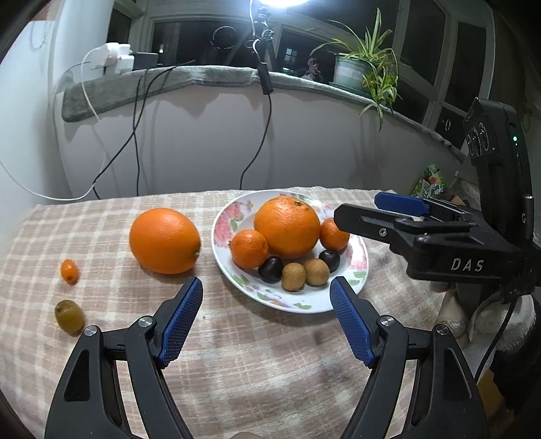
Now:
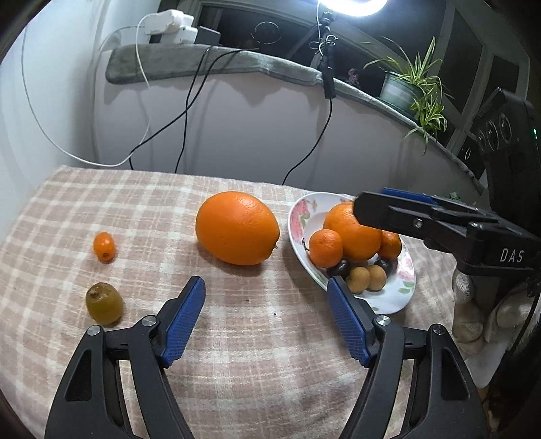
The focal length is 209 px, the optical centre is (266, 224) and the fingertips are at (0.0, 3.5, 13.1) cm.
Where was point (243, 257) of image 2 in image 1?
[167, 267]
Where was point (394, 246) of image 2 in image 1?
[337, 236]
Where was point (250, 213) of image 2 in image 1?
[172, 226]
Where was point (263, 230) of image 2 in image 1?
[184, 240]
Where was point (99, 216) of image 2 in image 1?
[66, 246]
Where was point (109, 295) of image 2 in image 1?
[69, 309]
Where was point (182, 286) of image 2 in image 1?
[127, 297]
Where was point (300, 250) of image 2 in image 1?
[223, 254]
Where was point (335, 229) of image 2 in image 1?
[258, 228]
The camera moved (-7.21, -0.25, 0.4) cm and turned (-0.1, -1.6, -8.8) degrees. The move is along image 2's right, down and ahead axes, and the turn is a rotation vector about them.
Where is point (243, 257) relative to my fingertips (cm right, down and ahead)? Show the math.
In image 1: (167, 267)
Lens distortion: too large to triangulate
Depth by eye ≈ 17.3 cm
Right of the camera = (x - centre x) × depth / focal length = (243 - 266) × 17.3 / 209 = -1.9 cm
Down from the camera = (y - centre y) × depth / focal length = (257 - 224) × 17.3 / 209 = 2.7 cm
From the fingertips = (right, down, depth) - fingertips = (-1.9, 2.7, 17.3) - (0.0, 3.5, 13.1) = (-1.9, -0.8, 4.2) cm
If I closed now, would that point be between the fingertips? no
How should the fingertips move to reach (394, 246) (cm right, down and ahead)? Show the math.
In image 1: (337, 236)
Lens distortion: too large to triangulate
Depth by eye ≈ 21.6 cm
Right of the camera ≈ 15.2 cm
Down from the camera ≈ 2.6 cm
From the fingertips = (right, down, depth) - fingertips = (15.2, 2.6, 21.6) - (0.0, 3.5, 13.1) = (15.2, -0.9, 8.5) cm
If I closed now, would that point be between the fingertips? no
